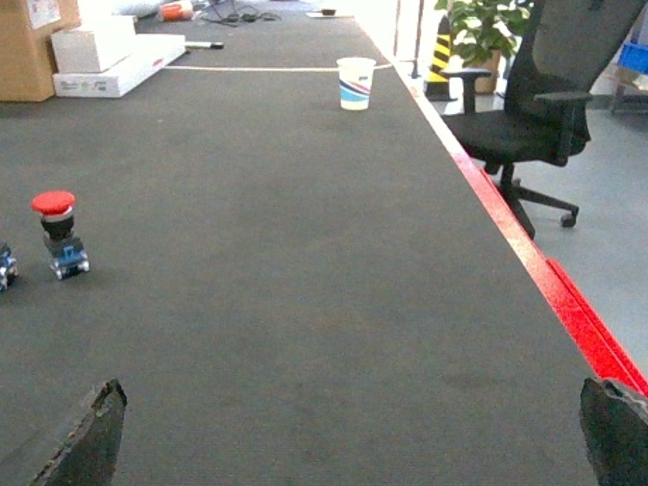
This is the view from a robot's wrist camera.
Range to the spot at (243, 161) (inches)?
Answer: around 34.1 inches
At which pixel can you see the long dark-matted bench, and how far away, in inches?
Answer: (303, 348), 18.2 inches
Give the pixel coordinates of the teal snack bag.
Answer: This photo doesn't show any teal snack bag.
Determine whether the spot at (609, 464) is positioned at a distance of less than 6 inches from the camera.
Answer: yes
